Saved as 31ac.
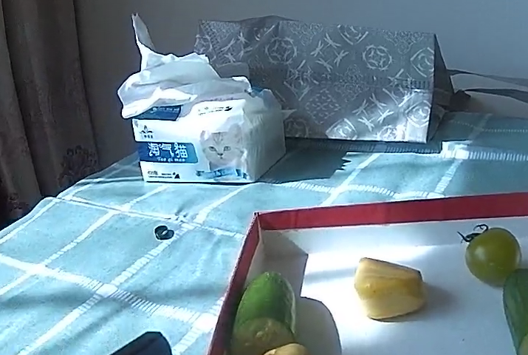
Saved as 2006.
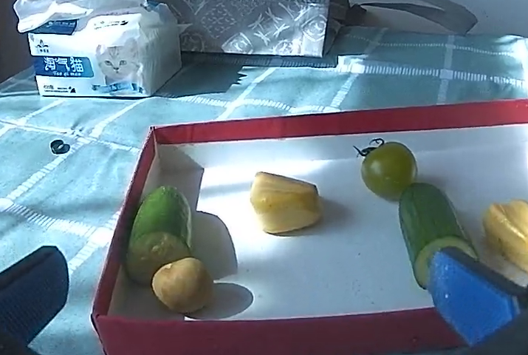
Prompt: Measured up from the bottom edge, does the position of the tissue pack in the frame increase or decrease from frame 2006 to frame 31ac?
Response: decrease

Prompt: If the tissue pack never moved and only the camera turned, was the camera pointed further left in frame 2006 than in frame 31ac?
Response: no

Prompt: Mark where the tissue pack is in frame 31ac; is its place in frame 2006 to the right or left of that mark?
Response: left

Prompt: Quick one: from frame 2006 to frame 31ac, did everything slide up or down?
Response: down

